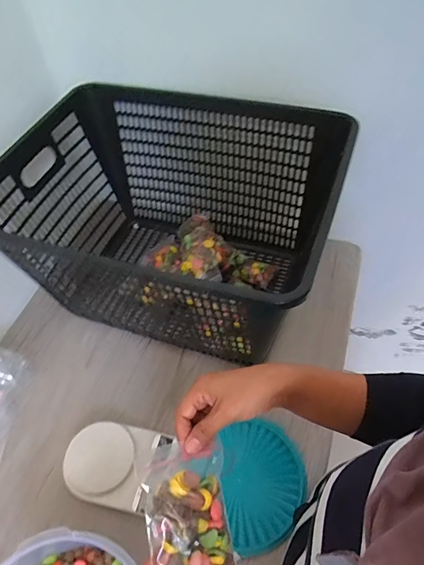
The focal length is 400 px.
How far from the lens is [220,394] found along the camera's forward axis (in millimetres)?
395

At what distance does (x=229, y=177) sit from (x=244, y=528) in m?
0.656

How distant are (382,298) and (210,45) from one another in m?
0.742

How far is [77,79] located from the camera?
2.947 ft

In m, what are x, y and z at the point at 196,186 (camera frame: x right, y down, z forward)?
(-0.034, -0.208, 0.896)

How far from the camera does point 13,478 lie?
642mm

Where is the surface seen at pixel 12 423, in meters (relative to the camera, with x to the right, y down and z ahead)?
(-0.360, 0.255, 0.694)

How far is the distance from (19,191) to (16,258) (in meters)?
0.133

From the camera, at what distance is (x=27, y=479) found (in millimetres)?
642

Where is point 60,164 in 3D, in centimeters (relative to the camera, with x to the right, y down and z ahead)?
(-29.2, -22.6, 79.2)

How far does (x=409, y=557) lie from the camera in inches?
8.17

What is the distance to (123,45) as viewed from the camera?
2.615ft

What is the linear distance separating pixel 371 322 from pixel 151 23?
36.17 inches

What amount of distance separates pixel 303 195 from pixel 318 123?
146 millimetres

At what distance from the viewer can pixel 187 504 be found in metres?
0.359

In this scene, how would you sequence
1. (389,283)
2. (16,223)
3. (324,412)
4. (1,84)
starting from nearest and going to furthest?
(324,412) → (16,223) → (1,84) → (389,283)

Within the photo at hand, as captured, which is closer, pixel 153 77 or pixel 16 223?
pixel 16 223

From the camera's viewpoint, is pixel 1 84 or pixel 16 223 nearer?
pixel 16 223

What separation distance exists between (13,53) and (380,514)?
3.031 ft

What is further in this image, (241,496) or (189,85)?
(189,85)

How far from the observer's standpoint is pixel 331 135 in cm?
71.7

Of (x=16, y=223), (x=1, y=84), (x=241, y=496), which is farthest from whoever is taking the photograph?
(x=1, y=84)

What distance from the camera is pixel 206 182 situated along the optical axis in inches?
34.65
